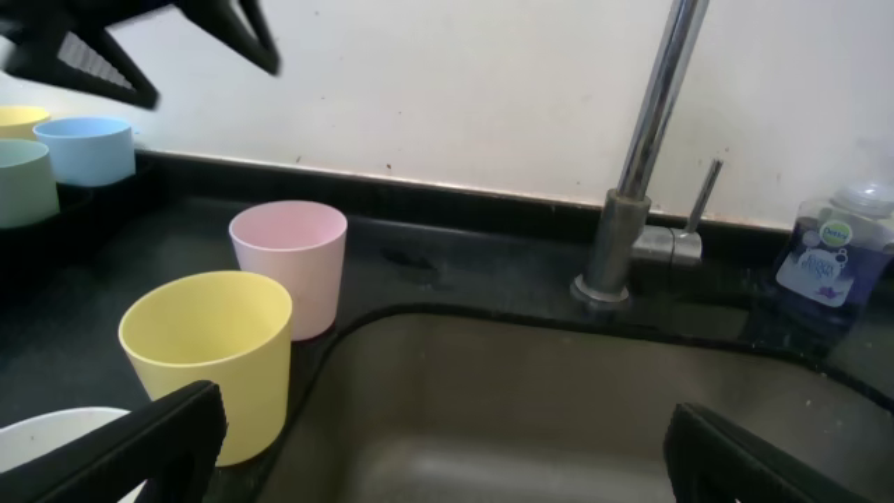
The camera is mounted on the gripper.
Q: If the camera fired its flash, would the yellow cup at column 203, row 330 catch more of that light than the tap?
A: yes
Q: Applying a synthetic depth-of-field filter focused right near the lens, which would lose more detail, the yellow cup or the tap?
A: the tap
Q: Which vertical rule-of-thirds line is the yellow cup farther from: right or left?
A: right
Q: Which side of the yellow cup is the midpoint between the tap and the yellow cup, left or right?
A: right
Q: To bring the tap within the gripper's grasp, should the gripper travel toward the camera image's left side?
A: no
